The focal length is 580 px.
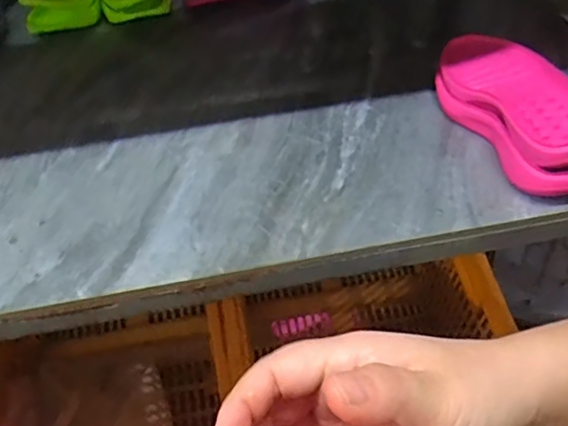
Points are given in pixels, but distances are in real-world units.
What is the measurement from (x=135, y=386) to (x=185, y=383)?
11.3 cm

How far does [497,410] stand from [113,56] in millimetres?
853

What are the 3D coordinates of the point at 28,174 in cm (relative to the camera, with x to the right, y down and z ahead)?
(-29.6, -4.5, 67.8)

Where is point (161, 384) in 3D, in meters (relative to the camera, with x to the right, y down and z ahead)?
(-0.261, 0.366, 1.274)

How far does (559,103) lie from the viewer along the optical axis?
0.569 meters

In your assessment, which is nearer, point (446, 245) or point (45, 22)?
point (446, 245)

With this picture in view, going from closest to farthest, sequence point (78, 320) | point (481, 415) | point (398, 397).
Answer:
point (398, 397), point (481, 415), point (78, 320)

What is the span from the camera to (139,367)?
1.264m

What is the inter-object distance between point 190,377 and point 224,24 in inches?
31.21

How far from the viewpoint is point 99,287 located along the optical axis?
551 mm

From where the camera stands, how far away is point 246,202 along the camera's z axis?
609 mm

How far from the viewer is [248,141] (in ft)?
2.270

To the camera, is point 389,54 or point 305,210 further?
point 389,54

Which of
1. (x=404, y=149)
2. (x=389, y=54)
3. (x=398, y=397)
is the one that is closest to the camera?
(x=398, y=397)

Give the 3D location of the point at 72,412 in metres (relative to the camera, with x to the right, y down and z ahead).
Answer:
(-0.417, 0.392, 1.184)

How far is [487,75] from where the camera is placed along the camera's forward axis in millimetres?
661

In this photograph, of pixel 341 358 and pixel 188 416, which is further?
pixel 188 416

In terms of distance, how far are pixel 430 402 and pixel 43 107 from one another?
0.862 metres

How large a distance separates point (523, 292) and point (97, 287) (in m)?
0.754

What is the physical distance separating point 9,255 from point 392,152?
0.415 m

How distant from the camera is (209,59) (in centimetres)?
92.2

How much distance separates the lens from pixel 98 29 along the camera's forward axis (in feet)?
3.044

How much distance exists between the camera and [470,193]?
588 millimetres
